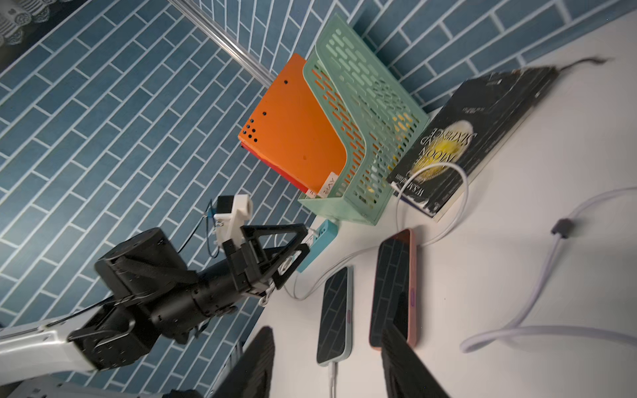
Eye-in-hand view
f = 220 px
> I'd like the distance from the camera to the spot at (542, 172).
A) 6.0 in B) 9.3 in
B)
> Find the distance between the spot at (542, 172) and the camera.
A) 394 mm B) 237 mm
B)
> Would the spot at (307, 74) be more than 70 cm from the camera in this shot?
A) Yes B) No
B)
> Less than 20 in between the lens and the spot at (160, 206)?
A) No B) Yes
A)
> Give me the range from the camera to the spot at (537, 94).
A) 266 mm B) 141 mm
A)
